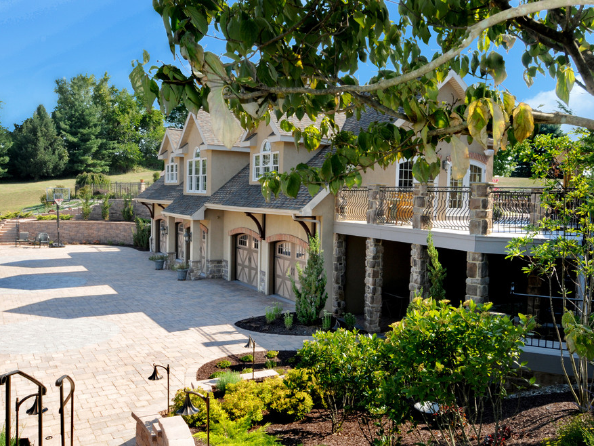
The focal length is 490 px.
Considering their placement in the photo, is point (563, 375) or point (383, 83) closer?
point (383, 83)

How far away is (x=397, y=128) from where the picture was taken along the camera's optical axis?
4367 mm

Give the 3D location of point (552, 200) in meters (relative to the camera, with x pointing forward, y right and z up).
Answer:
(8.13, 4.23, 0.38)

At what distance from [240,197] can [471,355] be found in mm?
14701

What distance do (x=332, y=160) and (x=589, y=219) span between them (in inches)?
216

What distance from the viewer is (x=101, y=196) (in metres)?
40.6

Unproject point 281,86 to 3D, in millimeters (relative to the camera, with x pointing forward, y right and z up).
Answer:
(4463, -143, 1252)

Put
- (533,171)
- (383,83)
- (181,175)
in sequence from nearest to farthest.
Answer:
1. (383,83)
2. (533,171)
3. (181,175)

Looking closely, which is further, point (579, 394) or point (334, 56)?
point (579, 394)

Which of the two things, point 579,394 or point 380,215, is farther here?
point 380,215

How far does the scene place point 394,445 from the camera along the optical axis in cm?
600

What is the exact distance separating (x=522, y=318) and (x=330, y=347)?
2649 millimetres

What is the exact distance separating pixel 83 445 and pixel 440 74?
23.5ft

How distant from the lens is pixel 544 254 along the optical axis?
25.4ft

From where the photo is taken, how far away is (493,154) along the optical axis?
17475mm

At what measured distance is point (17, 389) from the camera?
9.35 metres

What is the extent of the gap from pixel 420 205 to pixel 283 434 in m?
7.11

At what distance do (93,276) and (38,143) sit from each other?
1639 inches

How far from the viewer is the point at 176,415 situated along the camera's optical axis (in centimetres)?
706

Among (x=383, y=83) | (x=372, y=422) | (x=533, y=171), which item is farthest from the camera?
(x=533, y=171)

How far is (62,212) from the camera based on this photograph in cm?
3786

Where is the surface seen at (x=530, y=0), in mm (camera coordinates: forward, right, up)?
(4768, 2269, 2162)

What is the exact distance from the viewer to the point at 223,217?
72.5 ft
